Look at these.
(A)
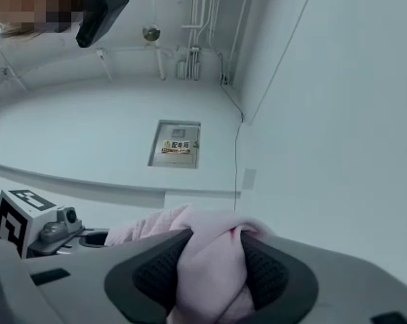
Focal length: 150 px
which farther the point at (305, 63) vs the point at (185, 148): the point at (185, 148)
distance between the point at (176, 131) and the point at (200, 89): 70 cm
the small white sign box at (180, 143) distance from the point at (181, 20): 134 cm
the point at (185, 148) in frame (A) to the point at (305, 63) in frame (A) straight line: 114 cm
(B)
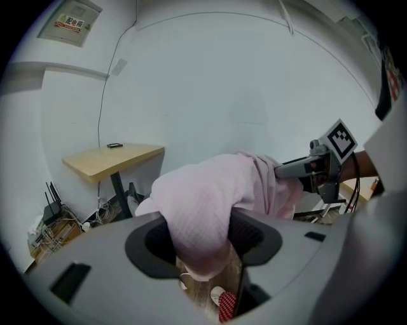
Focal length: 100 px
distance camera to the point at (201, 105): 65 cm
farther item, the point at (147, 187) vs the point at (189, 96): the point at (147, 187)
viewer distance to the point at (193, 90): 62 cm
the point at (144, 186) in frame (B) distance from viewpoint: 95 cm
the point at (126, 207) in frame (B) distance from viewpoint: 66 cm
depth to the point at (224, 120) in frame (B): 66 cm
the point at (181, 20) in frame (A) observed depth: 117 cm
